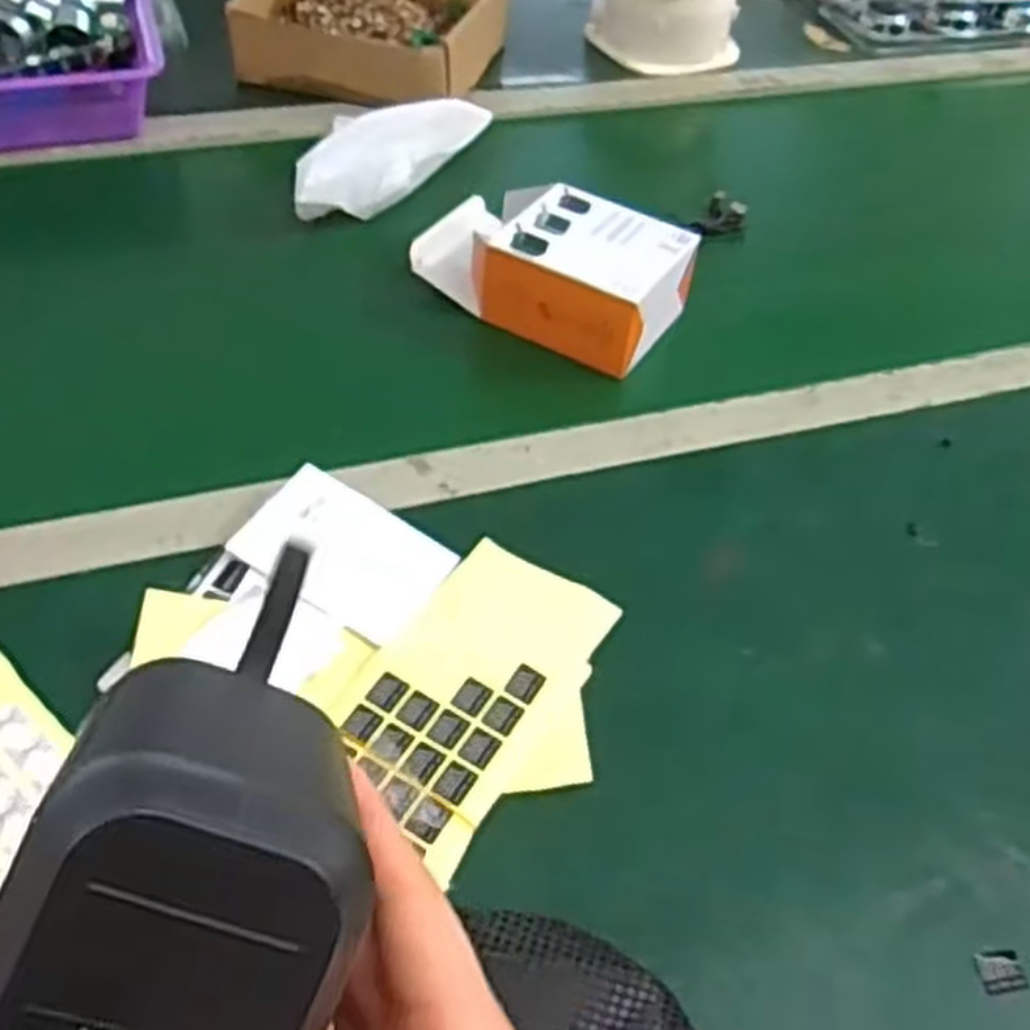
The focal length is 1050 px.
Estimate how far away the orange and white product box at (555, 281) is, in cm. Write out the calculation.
Endpoints: (442, 217), (679, 318)
Real size ~ 17.8 cm
Apparent size = sqrt((679 - 442)**2 + (318 - 217)**2) = 258 px
Depth = focal length * real size / apparent size = 1050 * 17.8 / 258 = 72.4 cm
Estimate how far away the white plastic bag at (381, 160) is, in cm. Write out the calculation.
Endpoints: (297, 218), (476, 104)
Real size ~ 16.8 cm
Apparent size = sqrt((476 - 297)**2 + (218 - 104)**2) = 212 px
Depth = focal length * real size / apparent size = 1050 * 16.8 / 212 = 83.2 cm
